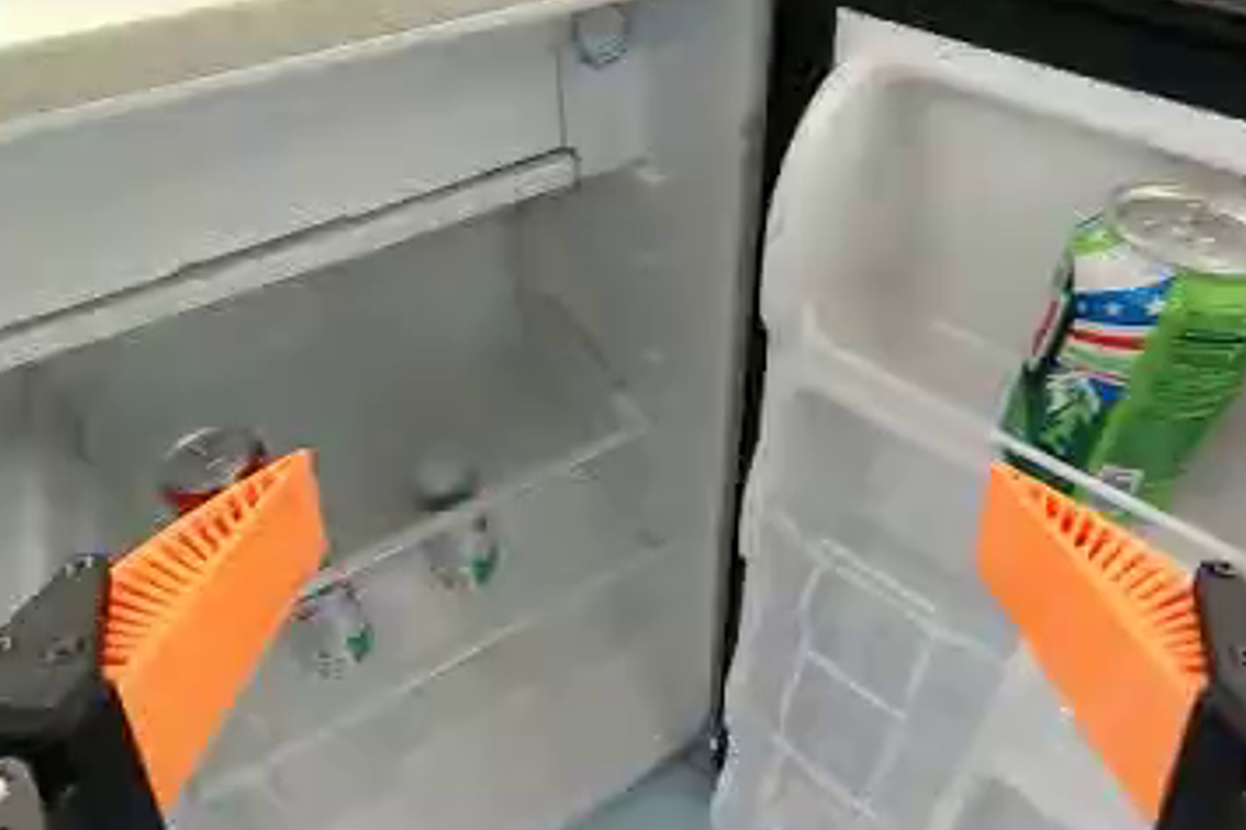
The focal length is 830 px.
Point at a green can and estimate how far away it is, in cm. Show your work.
Location: (1167, 302)
Opposite edges: (1079, 468), (1215, 196)
Span in the image = √((1215 − 1079)² + (468 − 196)²) = 304 px
True span ≈ 10.2 cm
Depth = focal length × true span / span in the image = 830 × 10.2 / 304 = 27.8 cm
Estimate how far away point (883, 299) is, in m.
0.384
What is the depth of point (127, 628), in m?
0.124
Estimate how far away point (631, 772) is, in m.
0.781
